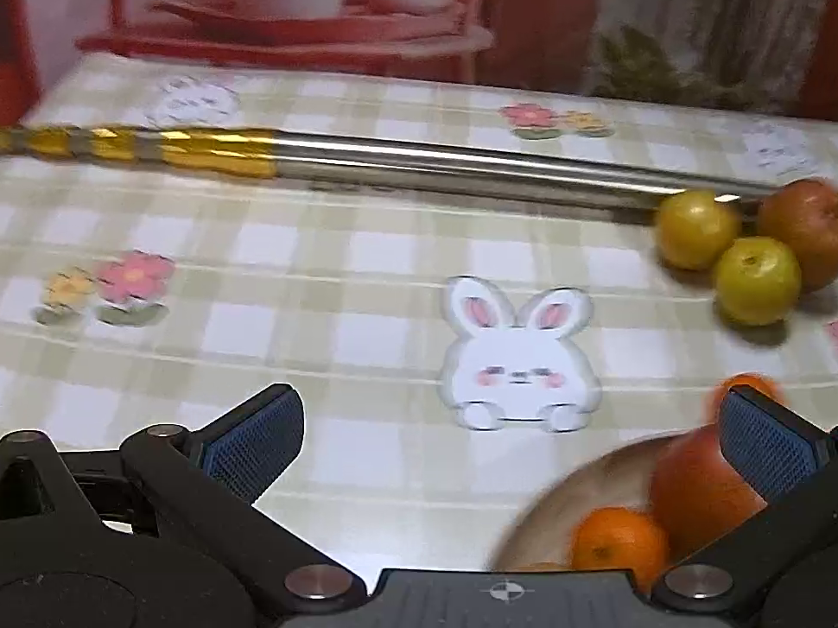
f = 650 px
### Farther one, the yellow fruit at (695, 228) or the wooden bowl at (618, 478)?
The yellow fruit

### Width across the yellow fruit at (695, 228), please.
44 mm

